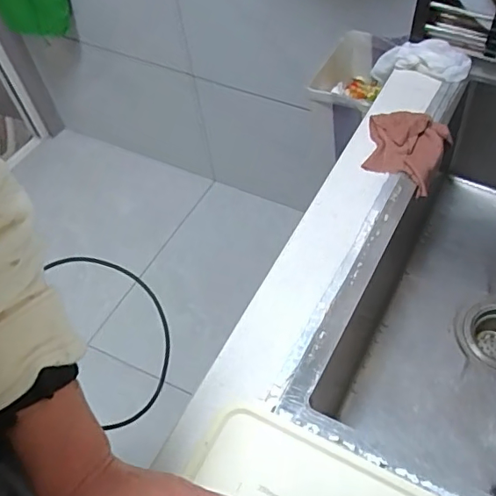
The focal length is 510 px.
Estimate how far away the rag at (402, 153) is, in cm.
65.9
